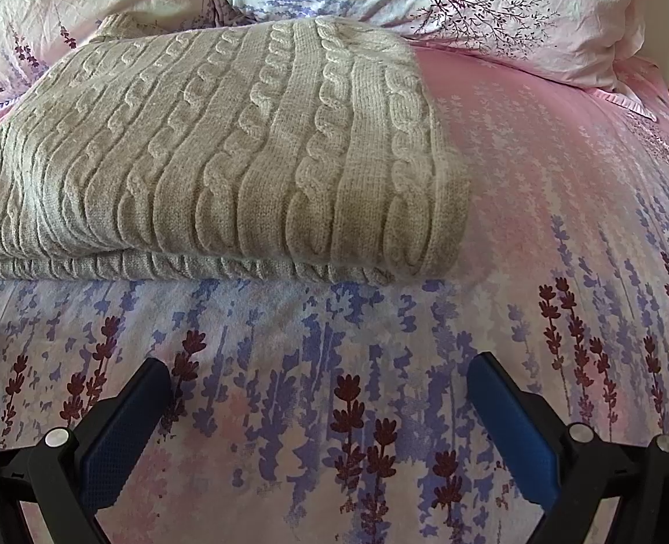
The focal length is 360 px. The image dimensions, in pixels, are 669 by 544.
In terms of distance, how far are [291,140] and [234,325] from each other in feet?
0.221

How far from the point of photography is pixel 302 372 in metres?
0.115

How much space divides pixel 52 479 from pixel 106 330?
8.4 cm

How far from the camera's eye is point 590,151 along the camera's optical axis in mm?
199

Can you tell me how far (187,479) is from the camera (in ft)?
0.302

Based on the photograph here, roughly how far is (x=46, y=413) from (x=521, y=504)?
17.4 centimetres

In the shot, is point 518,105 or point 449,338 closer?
point 449,338

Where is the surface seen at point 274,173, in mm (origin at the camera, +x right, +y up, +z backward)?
(-16, 27, -95)

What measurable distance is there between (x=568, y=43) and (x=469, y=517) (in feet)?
1.117

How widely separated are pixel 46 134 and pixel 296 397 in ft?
0.486

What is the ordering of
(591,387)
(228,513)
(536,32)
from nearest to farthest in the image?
(228,513) < (591,387) < (536,32)

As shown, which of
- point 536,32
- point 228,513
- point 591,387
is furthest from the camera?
point 536,32

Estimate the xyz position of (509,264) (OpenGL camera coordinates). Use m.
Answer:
(0.076, 0.003, -0.141)

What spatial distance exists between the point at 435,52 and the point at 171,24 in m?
0.239

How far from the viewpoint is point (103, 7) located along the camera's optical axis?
7.81 inches

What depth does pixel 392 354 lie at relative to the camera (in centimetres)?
11.9

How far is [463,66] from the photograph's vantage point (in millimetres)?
254

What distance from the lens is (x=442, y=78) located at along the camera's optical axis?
0.776 ft

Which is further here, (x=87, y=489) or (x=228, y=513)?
(x=228, y=513)

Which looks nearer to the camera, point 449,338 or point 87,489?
point 87,489

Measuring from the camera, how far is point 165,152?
101 millimetres

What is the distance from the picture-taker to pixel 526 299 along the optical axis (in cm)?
13.2

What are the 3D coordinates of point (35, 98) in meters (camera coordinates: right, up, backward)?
(-0.173, 0.099, -0.133)
